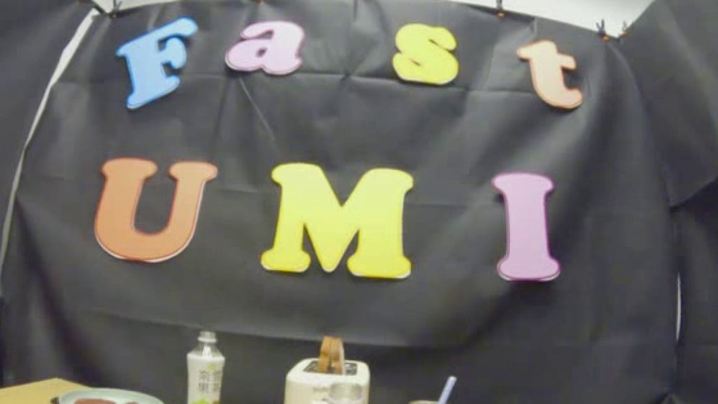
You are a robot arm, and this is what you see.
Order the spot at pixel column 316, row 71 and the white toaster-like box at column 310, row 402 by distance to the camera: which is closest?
white toaster-like box at column 310, row 402
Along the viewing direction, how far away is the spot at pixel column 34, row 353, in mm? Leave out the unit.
752
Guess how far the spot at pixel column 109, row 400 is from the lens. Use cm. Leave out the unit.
60.0
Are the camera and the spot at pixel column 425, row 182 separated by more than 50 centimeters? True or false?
True.
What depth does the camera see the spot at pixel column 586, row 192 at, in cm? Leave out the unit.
92.2
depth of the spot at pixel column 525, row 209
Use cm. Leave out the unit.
92.9
